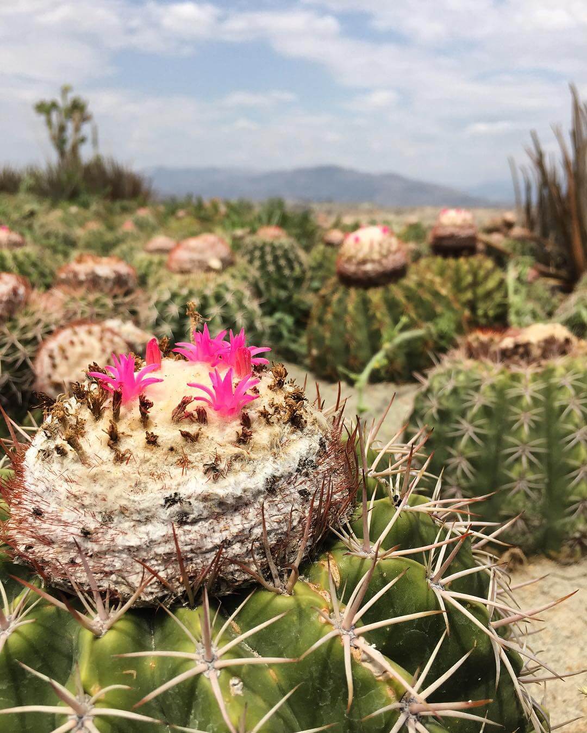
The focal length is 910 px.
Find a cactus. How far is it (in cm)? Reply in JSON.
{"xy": [81, 352], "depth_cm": 70.6}
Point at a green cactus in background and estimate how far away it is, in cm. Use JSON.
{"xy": [375, 324], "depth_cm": 96.0}
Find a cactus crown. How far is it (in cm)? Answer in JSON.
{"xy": [370, 257], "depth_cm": 96.2}
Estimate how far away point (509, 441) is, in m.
0.68
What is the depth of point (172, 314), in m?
0.92
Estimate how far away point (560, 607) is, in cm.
65.0
